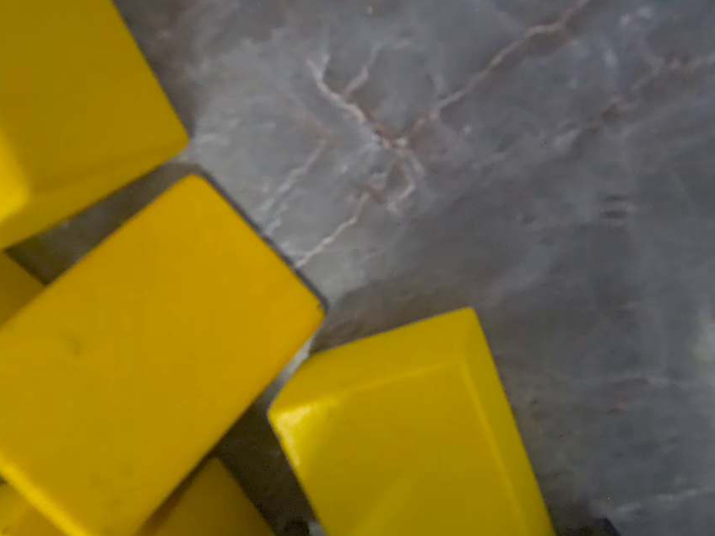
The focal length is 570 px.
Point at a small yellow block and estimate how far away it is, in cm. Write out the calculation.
Location: (103, 391)
Edges: (55, 280), (216, 441)
Span in the image = sqrt((216 - 55)^2 + (441 - 280)^2) = 228 px
Physical span: about 2.9 cm
Depth = focal length * physical span / span in the image = 570 * 2.9 / 228 = 7.2 cm
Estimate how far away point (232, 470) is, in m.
0.102
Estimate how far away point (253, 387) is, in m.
0.083
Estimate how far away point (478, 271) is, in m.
0.085
